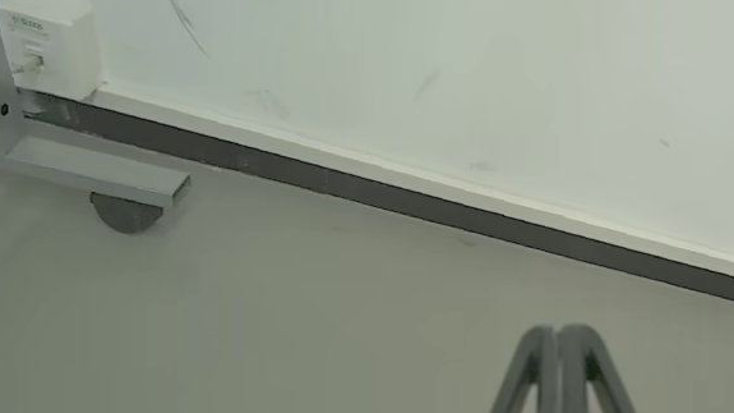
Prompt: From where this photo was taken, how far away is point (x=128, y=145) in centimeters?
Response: 87.1 centimetres

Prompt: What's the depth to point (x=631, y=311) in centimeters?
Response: 72.7 centimetres

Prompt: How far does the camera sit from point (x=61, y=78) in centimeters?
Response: 80.3 centimetres

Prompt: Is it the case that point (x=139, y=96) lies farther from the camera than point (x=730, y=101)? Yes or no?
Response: yes

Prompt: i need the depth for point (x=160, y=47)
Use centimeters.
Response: 80.0 centimetres

